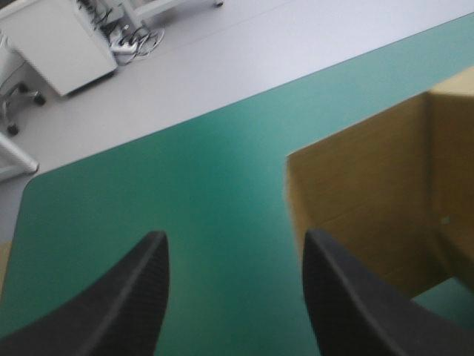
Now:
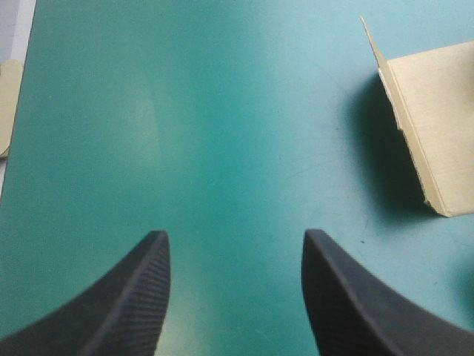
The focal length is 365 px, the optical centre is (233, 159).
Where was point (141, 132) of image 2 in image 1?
hidden
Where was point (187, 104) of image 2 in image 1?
hidden
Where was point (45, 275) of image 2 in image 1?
out of view
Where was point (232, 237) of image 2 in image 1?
out of view
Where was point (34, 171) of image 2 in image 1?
out of view
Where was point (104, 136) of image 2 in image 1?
hidden
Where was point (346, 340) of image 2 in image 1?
on the gripper
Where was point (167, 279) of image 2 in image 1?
on the gripper
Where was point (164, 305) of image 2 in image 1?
on the gripper
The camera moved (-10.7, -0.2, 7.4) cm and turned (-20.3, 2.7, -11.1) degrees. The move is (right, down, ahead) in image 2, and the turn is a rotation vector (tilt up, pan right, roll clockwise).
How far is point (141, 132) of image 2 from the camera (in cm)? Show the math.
Match in image 1: hidden, so can't triangulate
Depth: about 43.0 cm
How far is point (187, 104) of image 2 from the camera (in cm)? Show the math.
Match in image 1: hidden, so can't triangulate
Depth: about 43.1 cm
